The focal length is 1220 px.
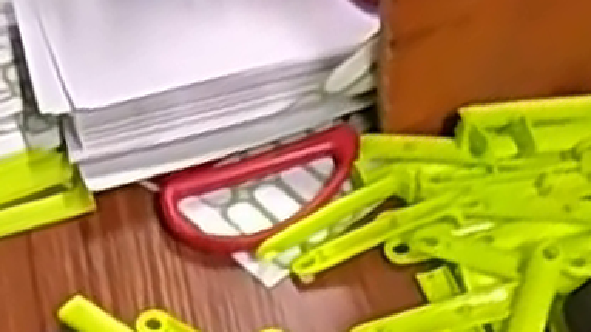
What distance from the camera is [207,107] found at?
0.565 meters

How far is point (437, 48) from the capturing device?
0.547 meters

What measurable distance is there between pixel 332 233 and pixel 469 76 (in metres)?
0.098

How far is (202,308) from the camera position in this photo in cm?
52.0

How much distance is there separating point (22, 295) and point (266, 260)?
105mm

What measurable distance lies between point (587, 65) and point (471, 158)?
0.073m

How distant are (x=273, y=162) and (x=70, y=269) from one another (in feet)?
0.349

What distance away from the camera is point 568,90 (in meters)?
0.582

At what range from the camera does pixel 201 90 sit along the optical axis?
56.7 centimetres

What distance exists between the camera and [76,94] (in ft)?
1.838

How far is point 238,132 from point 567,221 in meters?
0.152

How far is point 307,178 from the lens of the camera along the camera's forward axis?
1.859 ft

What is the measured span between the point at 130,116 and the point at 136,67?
2.6cm

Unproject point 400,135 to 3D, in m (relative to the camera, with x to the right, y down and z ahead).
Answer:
(0.049, -0.014, 0.570)

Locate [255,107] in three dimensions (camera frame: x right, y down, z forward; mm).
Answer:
(-19, -27, 566)

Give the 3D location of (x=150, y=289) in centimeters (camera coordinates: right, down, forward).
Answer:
(-6.3, 5.4, 52.8)

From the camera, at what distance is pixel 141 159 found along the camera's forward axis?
0.554 meters

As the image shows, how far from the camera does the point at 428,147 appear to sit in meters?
0.561
